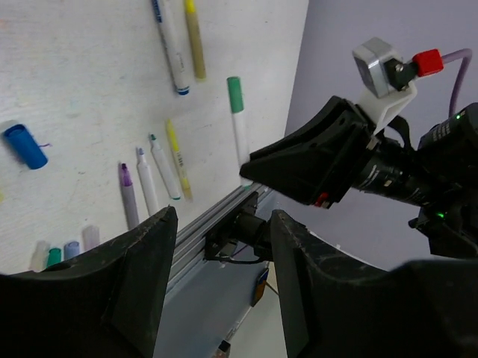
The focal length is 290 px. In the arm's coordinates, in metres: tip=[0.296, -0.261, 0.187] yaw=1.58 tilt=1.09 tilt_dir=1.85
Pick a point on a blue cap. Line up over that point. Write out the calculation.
Blue cap: pixel (17, 134)
Spot straight below the gripper: (36, 142)
Offset right in the image ≈ -0.009 m
Offset up in the image ≈ 0.010 m
Image right, in the arm's axes = (cos(yaw), sin(yaw)) = (cos(1.58), sin(1.58)) = (-0.009, 1.000)
Image up, in the arm's axes = (-sin(yaw), cos(yaw)) = (-1.000, -0.009)
Move = offset right * image right + offset up * image up = -0.009 * (-0.009, 1.000) + 0.010 * (-1.000, -0.009) = (-0.010, -0.009) m
Goal = tip + move = (0.296, -0.261) + (-0.010, -0.009) = (0.286, -0.270) m
Length of the move = sqrt((-0.010)^2 + (-0.009)^2) = 0.013 m
Lined up before moving (within 0.02 m)? 0.013 < 0.02, so yes
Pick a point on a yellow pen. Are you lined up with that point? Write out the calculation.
Yellow pen: pixel (169, 130)
Spot straight below the gripper: (36, 142)
Offset right in the image ≈ 0.146 m
Offset up in the image ≈ -0.056 m (as if seen from straight overhead; perspective puts the point's pixel above the landing spot)
Image right, in the arm's axes = (cos(yaw), sin(yaw)) = (cos(1.58), sin(1.58)) = (-0.009, 1.000)
Image up, in the arm's axes = (-sin(yaw), cos(yaw)) = (-1.000, -0.009)
Move = offset right * image right + offset up * image up = 0.146 * (-0.009, 1.000) + (-0.056) * (-1.000, -0.009) = (0.055, 0.147) m
Goal = tip + move = (0.296, -0.261) + (0.055, 0.147) = (0.351, -0.114) m
Length of the move = sqrt(0.055^2 + 0.147^2) = 0.157 m
Lined up (within 0.02 m)? 0.157 >= 0.02, so no
